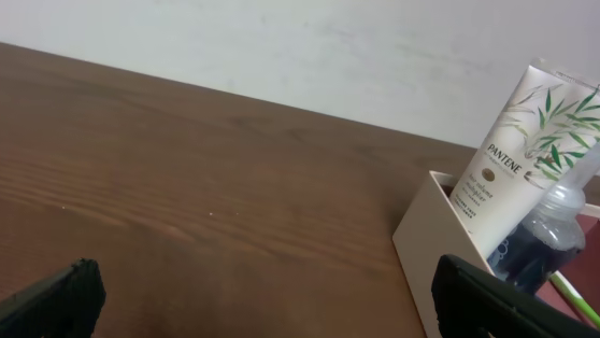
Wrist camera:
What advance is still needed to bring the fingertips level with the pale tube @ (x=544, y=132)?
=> 14.8 cm
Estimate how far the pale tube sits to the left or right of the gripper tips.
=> 19.5 cm to the right
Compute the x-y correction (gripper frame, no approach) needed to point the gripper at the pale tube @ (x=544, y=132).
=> 19.5 cm to the right and 2.0 cm down
